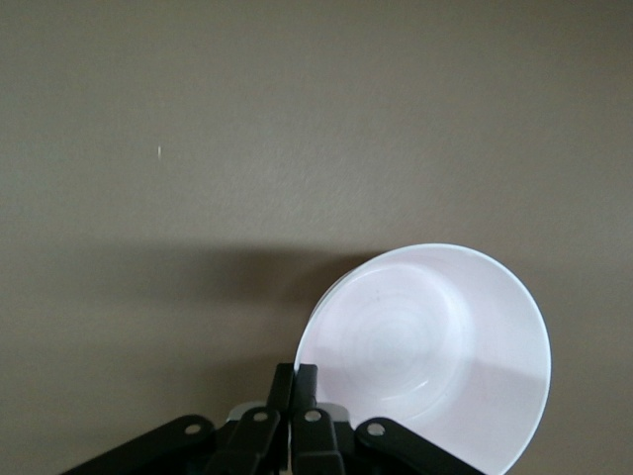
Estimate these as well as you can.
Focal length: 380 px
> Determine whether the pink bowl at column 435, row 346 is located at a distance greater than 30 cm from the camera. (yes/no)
No.
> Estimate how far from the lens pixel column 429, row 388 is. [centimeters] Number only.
20.9
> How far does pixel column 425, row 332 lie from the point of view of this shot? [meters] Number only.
0.210
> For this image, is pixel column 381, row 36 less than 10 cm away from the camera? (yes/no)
No.
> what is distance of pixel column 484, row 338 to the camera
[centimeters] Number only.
19.5
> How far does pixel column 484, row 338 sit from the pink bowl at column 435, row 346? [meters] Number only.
0.026
